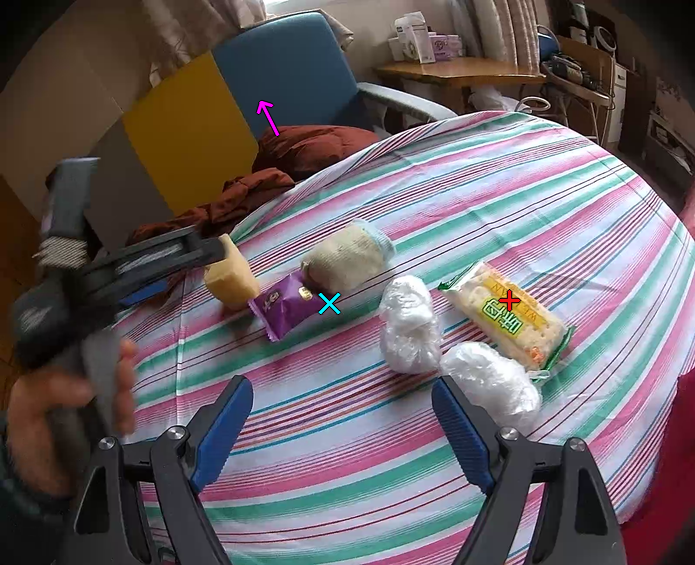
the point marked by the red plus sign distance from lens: 17.1 centimeters
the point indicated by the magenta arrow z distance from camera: 62.4 centimeters
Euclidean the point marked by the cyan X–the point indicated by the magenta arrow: 76.3 centimeters
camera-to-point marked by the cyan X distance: 24.3 centimeters
